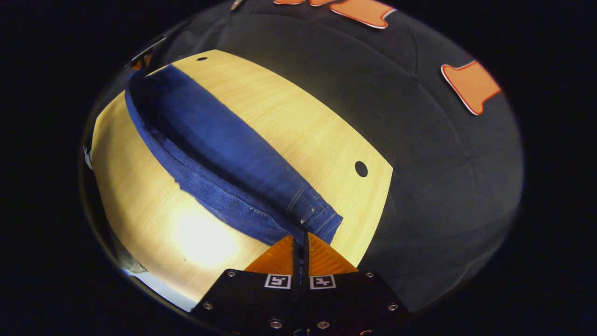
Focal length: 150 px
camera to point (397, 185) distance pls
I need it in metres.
I'd say 0.465 metres.
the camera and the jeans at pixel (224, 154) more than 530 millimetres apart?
no
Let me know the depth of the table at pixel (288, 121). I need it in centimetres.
The depth is 33.9 centimetres.
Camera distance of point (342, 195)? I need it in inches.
Around 12.6 inches.
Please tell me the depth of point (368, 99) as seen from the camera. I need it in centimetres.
Depth: 31.5 centimetres.
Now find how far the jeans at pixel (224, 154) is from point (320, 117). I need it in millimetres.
That's roughly 281 millimetres.
